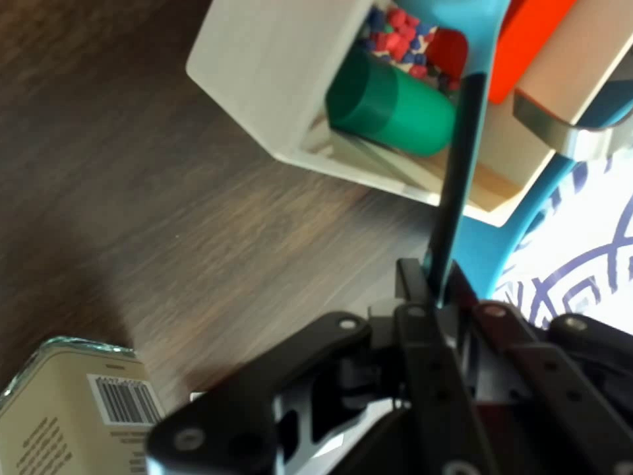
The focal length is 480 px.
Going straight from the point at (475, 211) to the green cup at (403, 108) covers 5.0 cm.
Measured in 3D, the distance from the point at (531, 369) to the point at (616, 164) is 16.2 cm.
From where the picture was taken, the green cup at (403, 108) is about 18.3 cm away.
